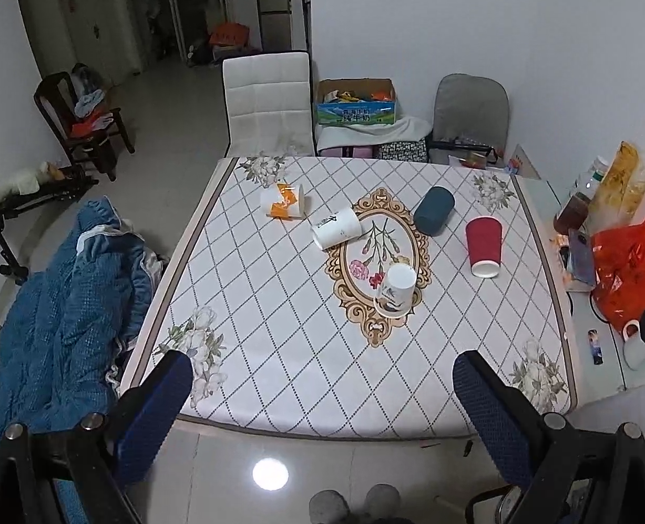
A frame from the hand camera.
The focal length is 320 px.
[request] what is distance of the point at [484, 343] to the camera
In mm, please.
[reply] approximately 536 mm
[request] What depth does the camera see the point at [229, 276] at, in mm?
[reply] approximately 635 mm
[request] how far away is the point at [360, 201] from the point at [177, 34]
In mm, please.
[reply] approximately 4445 mm
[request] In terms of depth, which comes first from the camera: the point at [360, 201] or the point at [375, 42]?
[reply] the point at [360, 201]
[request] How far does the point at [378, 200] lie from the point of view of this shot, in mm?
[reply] approximately 764 mm
